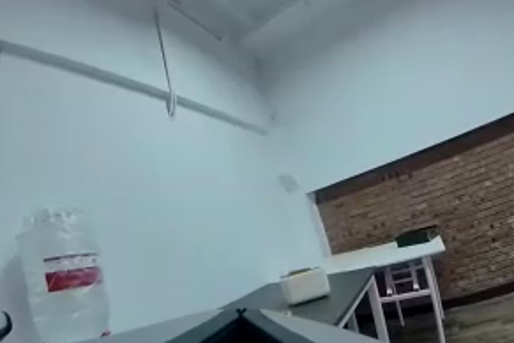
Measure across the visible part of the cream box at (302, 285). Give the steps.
Actual size ≈ 20.5 cm
Endpoints: (281, 291), (328, 279)
Apparent size = √((328 − 281)² + (291 − 279)²) = 49 px
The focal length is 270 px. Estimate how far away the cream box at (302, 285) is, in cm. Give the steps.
Depth = focal length × actual size / apparent size = 270 × 20.5 / 49 = 113.0 cm
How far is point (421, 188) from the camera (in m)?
2.016
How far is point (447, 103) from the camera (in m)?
1.799
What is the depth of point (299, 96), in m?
2.581
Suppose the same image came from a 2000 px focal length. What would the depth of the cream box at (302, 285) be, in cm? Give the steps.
Depth = focal length × actual size / apparent size = 2000 × 20.5 / 49 = 836.7 cm
